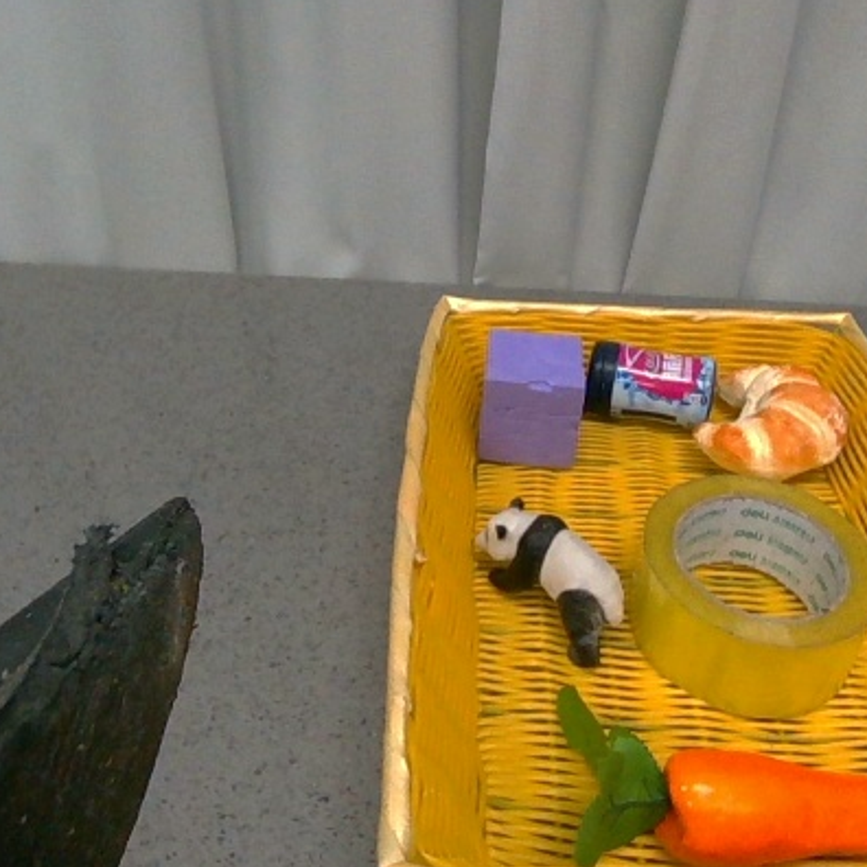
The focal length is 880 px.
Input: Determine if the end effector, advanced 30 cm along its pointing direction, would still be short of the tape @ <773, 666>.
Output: no
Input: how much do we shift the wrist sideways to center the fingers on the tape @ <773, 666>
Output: right: 11.7 cm
